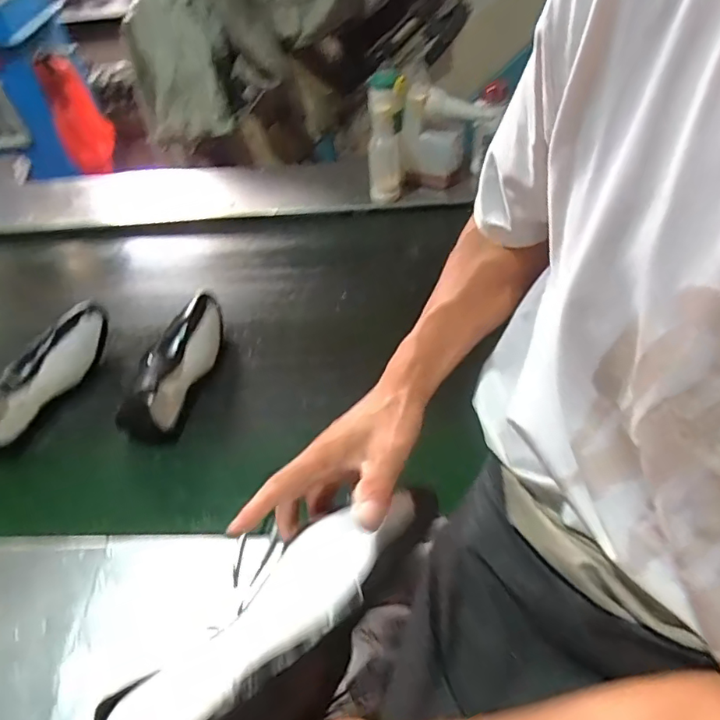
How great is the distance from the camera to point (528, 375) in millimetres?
399

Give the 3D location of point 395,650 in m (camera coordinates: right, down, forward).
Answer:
(0.035, 0.286, 0.511)

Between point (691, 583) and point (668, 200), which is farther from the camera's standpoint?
point (691, 583)

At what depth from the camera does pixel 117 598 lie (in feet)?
2.092

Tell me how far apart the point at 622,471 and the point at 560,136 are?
0.206 meters

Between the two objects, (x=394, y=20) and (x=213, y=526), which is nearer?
(x=213, y=526)

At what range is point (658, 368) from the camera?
25.6cm

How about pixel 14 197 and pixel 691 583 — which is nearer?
pixel 691 583

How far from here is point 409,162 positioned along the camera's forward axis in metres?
1.176

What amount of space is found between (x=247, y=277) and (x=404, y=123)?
0.488 meters

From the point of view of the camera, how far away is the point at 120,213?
4.089 ft

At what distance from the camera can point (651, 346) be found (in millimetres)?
257

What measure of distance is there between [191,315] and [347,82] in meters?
0.988

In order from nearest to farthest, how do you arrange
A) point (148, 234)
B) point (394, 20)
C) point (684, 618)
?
point (684, 618)
point (148, 234)
point (394, 20)

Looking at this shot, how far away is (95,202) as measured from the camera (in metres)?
1.269

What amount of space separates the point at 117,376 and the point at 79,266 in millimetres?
377

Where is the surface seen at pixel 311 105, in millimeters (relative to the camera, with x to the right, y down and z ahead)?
(-140, -732, 1492)

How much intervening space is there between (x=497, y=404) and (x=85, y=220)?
1159 mm

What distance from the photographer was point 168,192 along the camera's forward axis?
4.220 feet

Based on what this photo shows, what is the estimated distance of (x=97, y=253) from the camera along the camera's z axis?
45.98 inches

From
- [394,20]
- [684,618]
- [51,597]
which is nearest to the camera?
[684,618]

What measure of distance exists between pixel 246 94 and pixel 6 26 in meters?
1.044

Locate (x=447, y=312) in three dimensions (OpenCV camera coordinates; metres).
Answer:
(0.074, -0.040, 0.438)
